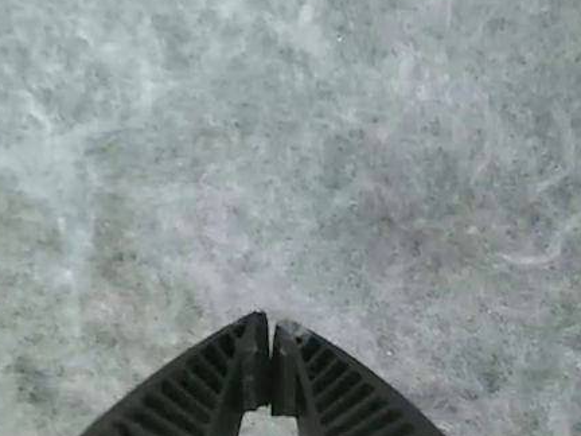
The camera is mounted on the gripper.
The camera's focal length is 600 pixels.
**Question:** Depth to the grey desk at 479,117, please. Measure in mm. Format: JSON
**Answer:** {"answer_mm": 157}

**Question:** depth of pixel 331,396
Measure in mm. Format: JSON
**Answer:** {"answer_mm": 107}

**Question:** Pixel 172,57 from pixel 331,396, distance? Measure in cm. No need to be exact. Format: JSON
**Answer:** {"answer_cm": 9}

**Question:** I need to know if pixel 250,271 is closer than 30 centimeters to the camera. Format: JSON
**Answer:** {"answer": true}

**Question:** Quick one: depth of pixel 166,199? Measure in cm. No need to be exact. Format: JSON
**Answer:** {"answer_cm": 16}

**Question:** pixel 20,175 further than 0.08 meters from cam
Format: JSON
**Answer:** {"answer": true}

